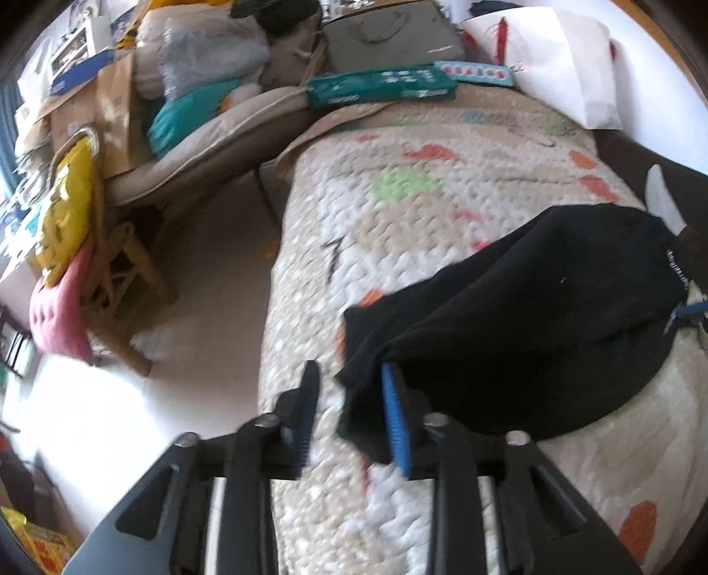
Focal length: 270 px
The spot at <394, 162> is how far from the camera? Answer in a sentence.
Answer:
From the lens, the spot at <394, 162> is about 0.359 meters away.
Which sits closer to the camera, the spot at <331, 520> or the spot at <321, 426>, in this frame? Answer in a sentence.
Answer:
Of the spot at <331, 520> and the spot at <321, 426>, the one in front from the camera's view is the spot at <331, 520>.
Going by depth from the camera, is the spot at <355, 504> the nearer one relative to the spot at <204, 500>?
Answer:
No.
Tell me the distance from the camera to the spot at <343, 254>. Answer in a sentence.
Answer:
From the lens, the spot at <343, 254> is about 0.264 meters away.
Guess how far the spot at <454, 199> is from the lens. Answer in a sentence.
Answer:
The estimated depth of the spot at <454, 199> from the camera is 0.296 meters.
